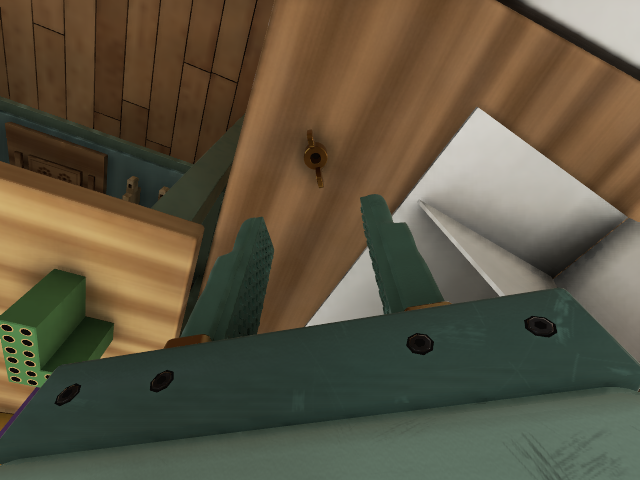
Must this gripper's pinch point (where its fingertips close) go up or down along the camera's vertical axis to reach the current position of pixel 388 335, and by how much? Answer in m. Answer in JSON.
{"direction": "down", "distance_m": 0.026}

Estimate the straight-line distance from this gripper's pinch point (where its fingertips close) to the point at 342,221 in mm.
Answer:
148

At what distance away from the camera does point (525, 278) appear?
0.264 meters

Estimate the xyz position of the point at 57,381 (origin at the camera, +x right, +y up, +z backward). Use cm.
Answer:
(-5.7, -3.1, -6.9)

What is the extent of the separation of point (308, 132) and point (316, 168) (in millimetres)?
30

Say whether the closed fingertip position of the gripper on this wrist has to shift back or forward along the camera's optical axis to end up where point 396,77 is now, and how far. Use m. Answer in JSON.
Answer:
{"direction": "forward", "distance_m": 0.082}

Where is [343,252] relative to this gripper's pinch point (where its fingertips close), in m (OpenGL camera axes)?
(0.026, -0.020, -0.164)

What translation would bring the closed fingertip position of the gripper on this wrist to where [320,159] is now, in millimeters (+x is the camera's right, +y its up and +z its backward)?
(3, 57, -104)

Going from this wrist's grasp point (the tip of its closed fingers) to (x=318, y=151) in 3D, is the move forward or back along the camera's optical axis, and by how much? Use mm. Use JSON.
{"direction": "forward", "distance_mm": 97}

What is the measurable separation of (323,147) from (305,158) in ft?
0.055

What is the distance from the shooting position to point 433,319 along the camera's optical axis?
0.062 m

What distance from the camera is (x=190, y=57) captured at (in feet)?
2.958

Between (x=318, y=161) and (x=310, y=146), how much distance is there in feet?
0.077

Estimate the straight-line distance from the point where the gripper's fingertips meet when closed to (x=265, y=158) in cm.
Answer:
13.5

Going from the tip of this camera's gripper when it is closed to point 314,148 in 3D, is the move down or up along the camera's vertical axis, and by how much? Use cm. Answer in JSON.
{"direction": "up", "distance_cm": 6.3}

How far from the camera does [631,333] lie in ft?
0.655

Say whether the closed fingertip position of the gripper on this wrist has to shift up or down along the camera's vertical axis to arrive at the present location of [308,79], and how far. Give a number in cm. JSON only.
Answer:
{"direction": "up", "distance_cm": 11.1}

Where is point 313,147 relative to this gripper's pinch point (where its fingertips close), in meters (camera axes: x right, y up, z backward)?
(-0.003, 0.061, -0.084)

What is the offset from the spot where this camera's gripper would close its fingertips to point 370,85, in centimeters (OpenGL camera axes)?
(4.0, 10.8, -8.4)

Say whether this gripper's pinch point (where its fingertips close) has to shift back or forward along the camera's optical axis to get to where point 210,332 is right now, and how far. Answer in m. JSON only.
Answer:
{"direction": "back", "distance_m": 0.063}
